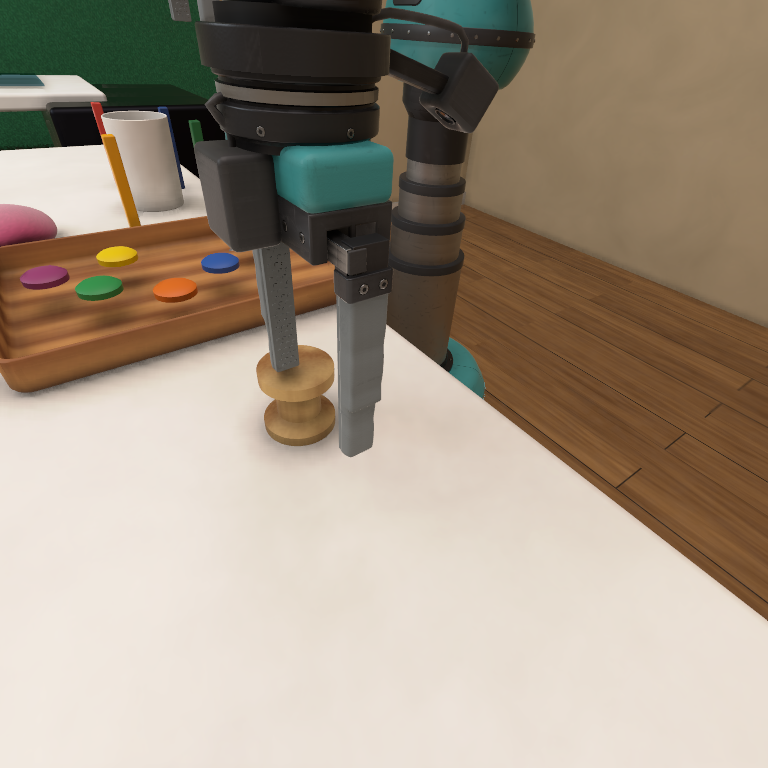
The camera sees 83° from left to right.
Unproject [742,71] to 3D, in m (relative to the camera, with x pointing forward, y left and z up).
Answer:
(1.845, -1.524, 1.329)

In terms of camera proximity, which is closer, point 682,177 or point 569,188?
point 682,177

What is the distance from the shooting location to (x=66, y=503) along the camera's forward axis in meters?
0.28

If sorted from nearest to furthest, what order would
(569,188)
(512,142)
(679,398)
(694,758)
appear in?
(694,758) < (679,398) < (569,188) < (512,142)

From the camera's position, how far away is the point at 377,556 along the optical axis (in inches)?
10.40

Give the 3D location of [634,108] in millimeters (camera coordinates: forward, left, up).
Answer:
(2213, -1277, 1405)

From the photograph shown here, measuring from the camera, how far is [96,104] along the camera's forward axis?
28.85 inches

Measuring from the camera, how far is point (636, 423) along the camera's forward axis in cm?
148.3

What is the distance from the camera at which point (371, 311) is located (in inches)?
7.19

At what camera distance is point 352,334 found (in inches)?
7.24

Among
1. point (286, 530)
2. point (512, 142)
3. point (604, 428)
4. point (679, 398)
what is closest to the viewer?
point (286, 530)

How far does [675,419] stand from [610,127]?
5.657 ft

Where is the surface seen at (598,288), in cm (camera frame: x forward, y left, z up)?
(230.2, -113.8, 50.7)

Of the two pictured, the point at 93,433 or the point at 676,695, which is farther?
the point at 93,433

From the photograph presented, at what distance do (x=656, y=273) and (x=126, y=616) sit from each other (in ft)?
9.19

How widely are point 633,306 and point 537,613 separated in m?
2.30

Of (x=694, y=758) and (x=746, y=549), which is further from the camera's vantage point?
(x=746, y=549)

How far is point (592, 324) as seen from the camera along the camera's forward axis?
2.00m

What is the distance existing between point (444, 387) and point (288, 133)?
0.27 metres

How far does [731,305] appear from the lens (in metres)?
2.15

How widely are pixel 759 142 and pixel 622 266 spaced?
2.552ft

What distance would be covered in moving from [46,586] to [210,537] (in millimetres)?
86

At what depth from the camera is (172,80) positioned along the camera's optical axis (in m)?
1.86
